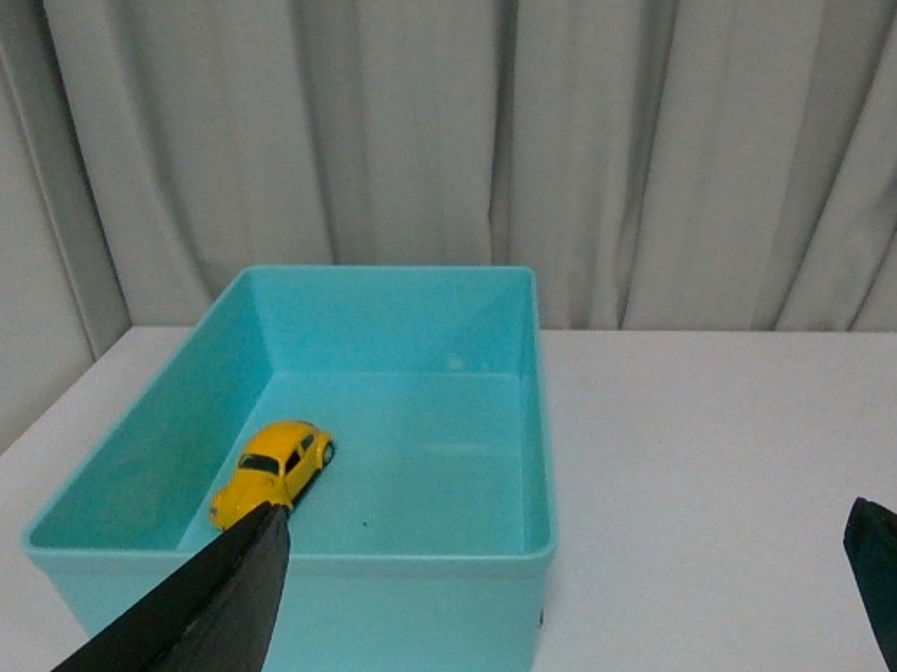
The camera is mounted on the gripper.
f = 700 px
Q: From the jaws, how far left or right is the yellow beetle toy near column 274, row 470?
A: left by 14.5cm
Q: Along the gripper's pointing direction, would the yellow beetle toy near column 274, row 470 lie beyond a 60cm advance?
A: no
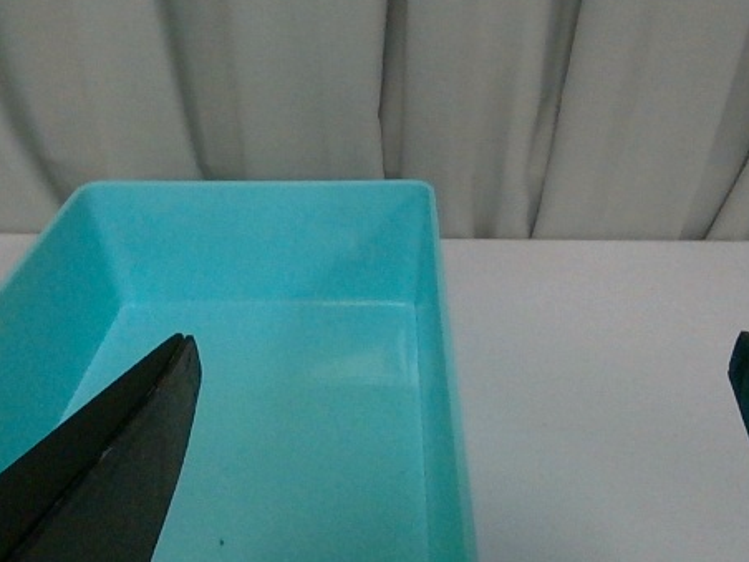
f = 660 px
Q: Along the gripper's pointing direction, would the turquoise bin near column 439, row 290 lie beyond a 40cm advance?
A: no
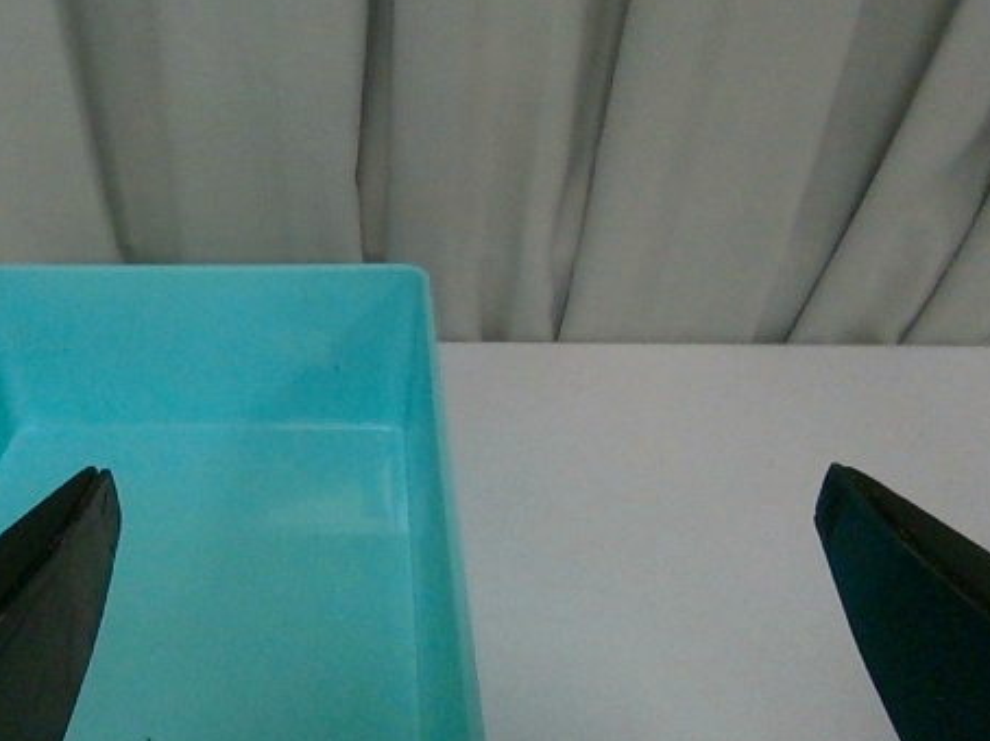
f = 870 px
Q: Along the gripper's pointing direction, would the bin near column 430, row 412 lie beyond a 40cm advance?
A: no
